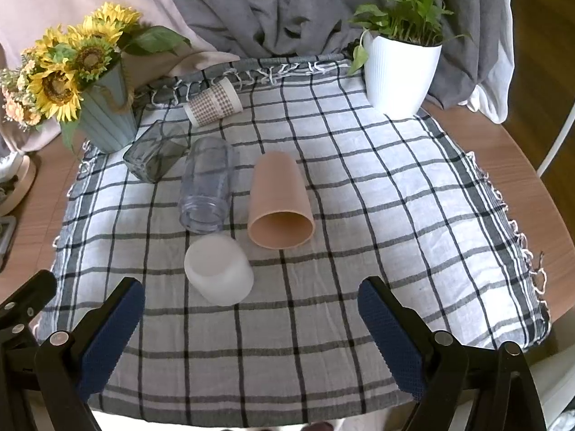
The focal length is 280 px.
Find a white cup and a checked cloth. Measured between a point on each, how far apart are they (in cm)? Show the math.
White cup: at (217, 267), depth ≈ 26.1 cm
Checked cloth: at (404, 207), depth ≈ 33.4 cm
Difference across the image ≈ 24.3 cm
Depth difference = 33.4 − 26.1 = 7.3 cm
Straight-line distance = √(difference across the image² + depth difference²) = √(24.3² + 7.3²) = 25.4 cm
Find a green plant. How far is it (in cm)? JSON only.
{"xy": [411, 19], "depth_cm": 32.0}
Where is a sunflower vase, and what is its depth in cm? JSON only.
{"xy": [109, 126], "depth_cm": 45.1}
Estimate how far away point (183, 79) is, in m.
0.558
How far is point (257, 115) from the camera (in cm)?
49.3
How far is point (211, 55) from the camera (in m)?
0.570
